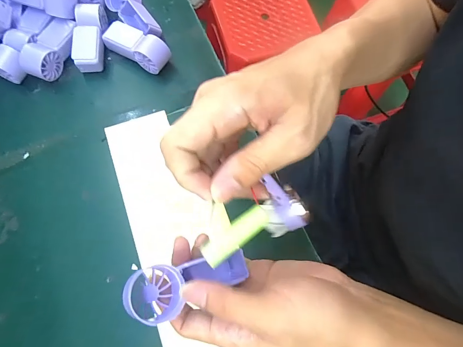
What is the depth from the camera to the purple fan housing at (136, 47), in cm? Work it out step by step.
Edge pixels: (108, 28), (167, 62)
Real size across the line of sight ≈ 9.2 cm
Size in pixels = √((167 − 108)² + (62 − 28)²) = 68 px
Focal length ≈ 300 px
Distance = focal length × real size ÷ size in pixels = 300 × 9.2 ÷ 68 = 40.6 cm
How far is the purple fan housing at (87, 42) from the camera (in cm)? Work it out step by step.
Edge pixels: (92, 3), (86, 72)
Real size across the line of sight ≈ 9.3 cm
Size in pixels = √((92 − 86)² + (72 − 3)²) = 69 px
Distance = focal length × real size ÷ size in pixels = 300 × 9.3 ÷ 69 = 40.4 cm
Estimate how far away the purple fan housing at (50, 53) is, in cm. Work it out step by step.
Edge pixels: (60, 18), (35, 76)
Real size across the line of sight ≈ 8.3 cm
Size in pixels = √((60 − 35)² + (76 − 18)²) = 63 px
Distance = focal length × real size ÷ size in pixels = 300 × 8.3 ÷ 63 = 39.5 cm
